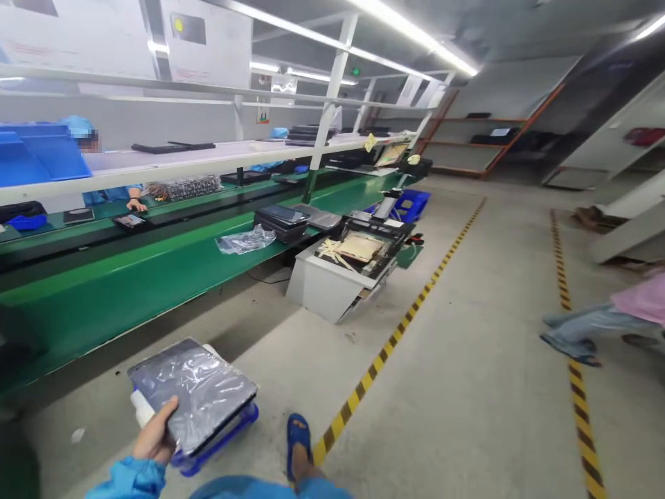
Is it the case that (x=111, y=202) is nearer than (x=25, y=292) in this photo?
No

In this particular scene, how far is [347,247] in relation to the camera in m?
1.311

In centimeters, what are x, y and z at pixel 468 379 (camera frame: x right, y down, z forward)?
(69.5, 96.3, 159.3)

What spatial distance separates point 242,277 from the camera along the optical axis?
5.007 feet

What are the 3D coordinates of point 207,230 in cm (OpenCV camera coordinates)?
(-62.5, -13.4, 100.4)

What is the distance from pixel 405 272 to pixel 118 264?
228.6cm

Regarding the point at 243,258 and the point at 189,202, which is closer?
the point at 243,258

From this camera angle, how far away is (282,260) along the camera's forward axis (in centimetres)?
185.9

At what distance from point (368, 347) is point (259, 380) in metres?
0.745

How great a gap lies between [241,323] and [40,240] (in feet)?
4.195

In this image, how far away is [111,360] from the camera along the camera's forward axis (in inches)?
30.31

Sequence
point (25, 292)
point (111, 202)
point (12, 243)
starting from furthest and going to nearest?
point (111, 202)
point (12, 243)
point (25, 292)

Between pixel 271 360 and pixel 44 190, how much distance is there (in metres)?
1.394

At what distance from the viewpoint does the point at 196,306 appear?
3.639 ft

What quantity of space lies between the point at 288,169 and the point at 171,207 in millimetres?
1572

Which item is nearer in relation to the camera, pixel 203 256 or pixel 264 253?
pixel 203 256

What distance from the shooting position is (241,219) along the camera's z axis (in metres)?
1.163

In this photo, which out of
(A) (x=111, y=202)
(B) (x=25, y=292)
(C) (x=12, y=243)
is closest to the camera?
(B) (x=25, y=292)

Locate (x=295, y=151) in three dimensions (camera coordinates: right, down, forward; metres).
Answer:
(-0.198, -0.723, 1.240)

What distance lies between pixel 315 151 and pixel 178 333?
162.0cm

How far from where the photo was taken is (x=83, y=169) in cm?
41.5

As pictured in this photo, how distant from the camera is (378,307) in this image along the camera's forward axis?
1.878 m

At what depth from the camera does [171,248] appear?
80.4 cm
